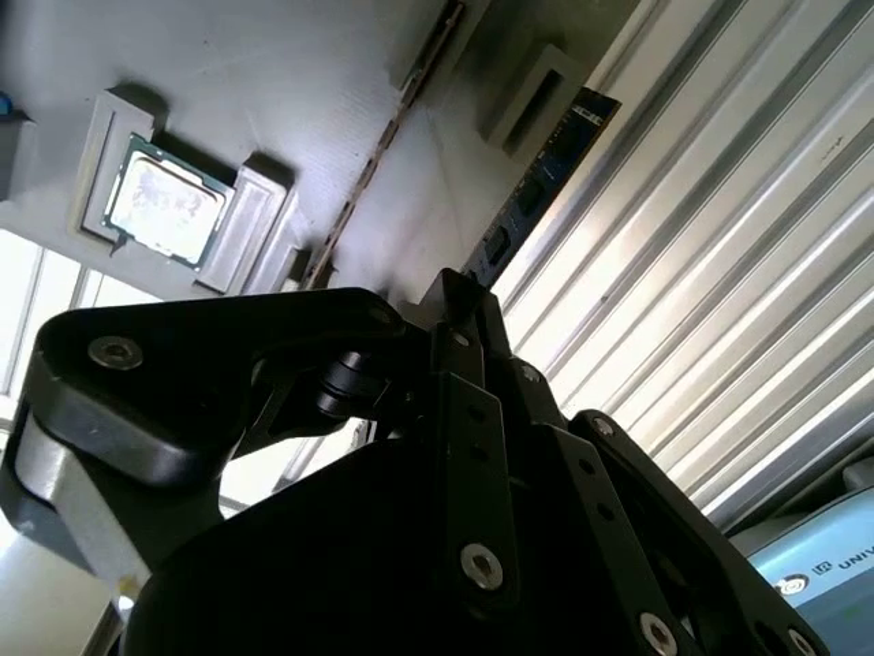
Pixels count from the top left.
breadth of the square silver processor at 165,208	33 millimeters
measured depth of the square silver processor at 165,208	191 millimeters
